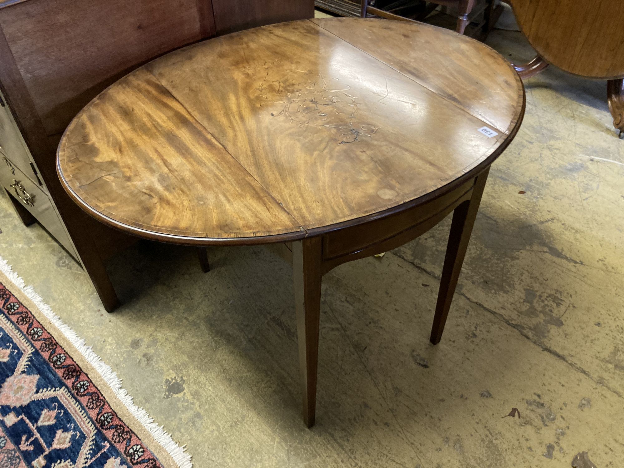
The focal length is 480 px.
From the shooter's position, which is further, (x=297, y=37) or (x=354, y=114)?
(x=297, y=37)

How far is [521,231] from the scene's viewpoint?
1.77 meters

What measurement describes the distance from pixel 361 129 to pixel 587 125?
180 cm

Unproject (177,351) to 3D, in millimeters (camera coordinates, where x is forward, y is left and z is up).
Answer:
(1415, 398, -348)

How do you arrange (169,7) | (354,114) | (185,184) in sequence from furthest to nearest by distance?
(169,7) > (354,114) > (185,184)

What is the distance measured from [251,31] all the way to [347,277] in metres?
0.83

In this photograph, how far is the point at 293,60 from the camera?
4.03 ft

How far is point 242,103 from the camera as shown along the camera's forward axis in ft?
3.52

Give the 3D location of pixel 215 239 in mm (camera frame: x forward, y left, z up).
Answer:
(767, 155, -8)

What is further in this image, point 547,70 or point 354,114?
point 547,70

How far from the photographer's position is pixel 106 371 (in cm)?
136

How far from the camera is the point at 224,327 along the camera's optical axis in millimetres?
1481

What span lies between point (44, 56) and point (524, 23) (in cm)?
211

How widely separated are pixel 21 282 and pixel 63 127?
71 cm

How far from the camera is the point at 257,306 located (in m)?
1.54

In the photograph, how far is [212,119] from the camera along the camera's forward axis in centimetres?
103

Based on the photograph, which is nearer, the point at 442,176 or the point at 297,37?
the point at 442,176

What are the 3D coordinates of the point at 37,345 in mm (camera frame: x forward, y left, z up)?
(1424, 819, -332)

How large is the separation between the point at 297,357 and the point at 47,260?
0.98 metres

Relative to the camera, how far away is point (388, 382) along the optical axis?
1.33 m

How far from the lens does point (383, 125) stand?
0.99 m

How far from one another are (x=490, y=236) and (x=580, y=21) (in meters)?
1.11

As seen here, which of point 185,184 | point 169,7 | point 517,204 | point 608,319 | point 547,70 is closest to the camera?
point 185,184
